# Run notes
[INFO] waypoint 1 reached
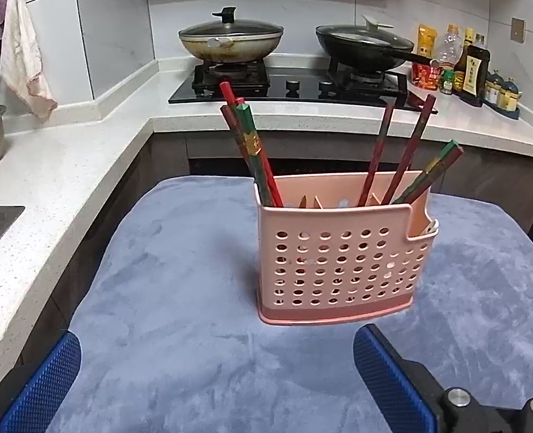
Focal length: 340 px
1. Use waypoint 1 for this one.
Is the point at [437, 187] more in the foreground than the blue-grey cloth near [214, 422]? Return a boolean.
False
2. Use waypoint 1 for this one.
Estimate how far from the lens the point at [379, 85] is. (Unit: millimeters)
About 969 mm
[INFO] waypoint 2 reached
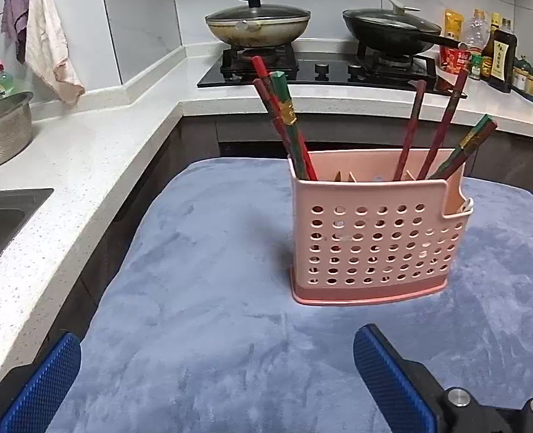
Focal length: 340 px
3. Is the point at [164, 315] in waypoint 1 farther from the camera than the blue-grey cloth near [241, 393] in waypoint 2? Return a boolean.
True
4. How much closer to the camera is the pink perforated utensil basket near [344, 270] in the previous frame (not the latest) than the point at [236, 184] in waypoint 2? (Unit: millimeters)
229 mm
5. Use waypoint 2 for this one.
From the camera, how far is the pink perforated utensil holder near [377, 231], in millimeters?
About 288 mm
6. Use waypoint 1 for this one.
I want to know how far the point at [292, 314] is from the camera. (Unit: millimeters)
About 343 mm
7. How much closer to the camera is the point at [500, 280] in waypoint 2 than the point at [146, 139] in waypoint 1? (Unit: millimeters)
376 mm
